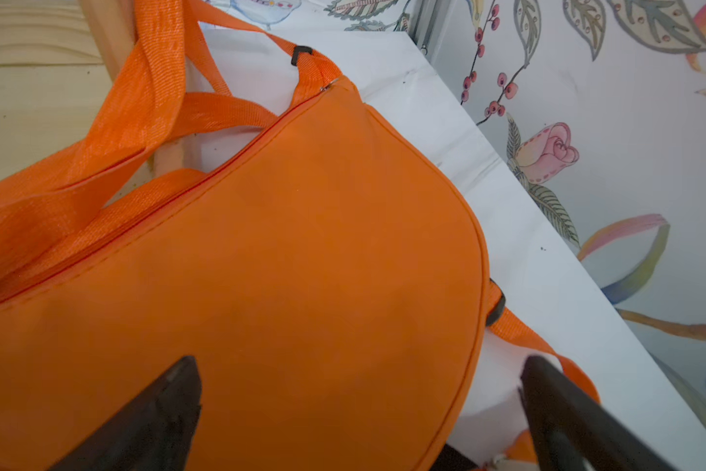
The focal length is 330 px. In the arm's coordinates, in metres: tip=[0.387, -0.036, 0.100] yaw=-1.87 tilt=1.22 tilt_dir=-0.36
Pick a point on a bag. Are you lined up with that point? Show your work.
Bag: pixel (300, 267)
Where the gripper would land if it went straight down: (339, 420)
Offset right in the picture ≈ -0.024 m
Offset up in the picture ≈ 0.062 m
Picture right, in the arm's axes = (cos(yaw), sin(yaw)) = (cos(-1.87), sin(-1.87)) = (-0.295, -0.956)
Picture up, in the arm's axes = (-sin(yaw), cos(yaw)) = (0.956, -0.295)
Move = offset right * picture right + offset up * picture up = -0.024 * (-0.295, -0.956) + 0.062 * (0.956, -0.295) = (0.066, 0.005) m
Goal = tip + move = (0.387, -0.036) + (0.066, 0.005) = (0.453, -0.031) m
Length of the move = sqrt(0.066^2 + 0.005^2) = 0.066 m
Lined up (within 0.02 m)? 0.066 >= 0.02, so no
